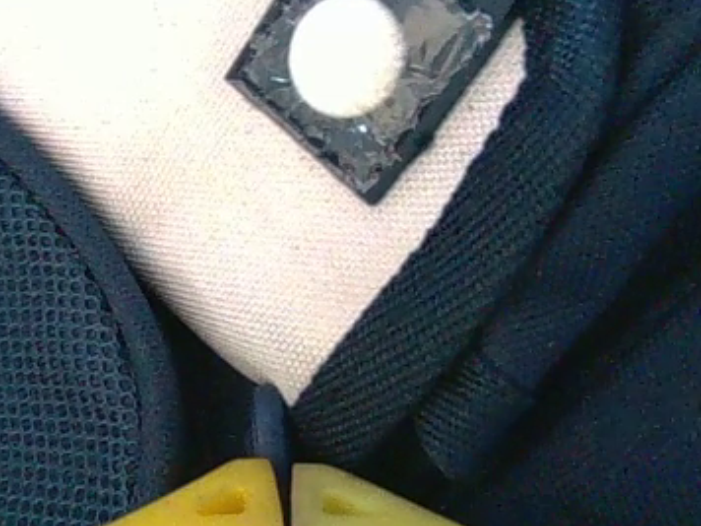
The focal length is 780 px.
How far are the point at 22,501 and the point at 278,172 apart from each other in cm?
5.3

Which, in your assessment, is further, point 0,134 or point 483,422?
point 0,134

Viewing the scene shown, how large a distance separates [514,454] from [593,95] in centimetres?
3.9

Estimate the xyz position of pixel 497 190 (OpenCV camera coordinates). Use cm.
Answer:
(1.4, -0.7, 7.9)

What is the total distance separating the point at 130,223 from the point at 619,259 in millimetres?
60

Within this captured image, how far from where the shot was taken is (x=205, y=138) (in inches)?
3.75

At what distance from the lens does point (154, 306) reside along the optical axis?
0.10m

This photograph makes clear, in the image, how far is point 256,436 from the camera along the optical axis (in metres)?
0.09

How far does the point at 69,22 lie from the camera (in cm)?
10.3

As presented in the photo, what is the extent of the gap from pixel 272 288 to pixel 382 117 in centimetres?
2.4

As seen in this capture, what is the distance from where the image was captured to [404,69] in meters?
0.08

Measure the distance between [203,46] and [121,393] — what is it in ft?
0.15

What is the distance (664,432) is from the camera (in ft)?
0.27

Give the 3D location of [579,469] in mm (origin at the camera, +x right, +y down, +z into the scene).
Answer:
(24, 22, 85)

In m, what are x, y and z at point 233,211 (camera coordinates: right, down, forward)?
(-0.015, -0.006, 0.094)

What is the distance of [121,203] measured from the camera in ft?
0.33

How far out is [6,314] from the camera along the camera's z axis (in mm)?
101

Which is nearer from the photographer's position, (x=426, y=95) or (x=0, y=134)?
(x=426, y=95)

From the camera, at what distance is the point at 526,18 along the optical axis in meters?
0.08

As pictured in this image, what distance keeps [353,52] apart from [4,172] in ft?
0.17
